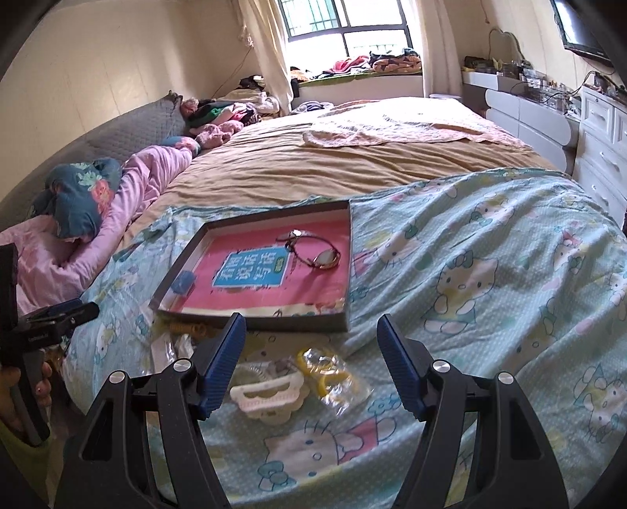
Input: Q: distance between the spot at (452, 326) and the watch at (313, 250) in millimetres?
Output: 226
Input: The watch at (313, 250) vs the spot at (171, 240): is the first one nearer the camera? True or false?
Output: True.
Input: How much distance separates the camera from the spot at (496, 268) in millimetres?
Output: 243
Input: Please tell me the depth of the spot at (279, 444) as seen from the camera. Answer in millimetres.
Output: 171
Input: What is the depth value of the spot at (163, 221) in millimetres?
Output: 619
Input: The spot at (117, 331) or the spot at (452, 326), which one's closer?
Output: spot at (452, 326)
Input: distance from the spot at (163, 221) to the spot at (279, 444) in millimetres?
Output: 674
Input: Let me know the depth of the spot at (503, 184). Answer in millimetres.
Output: 367
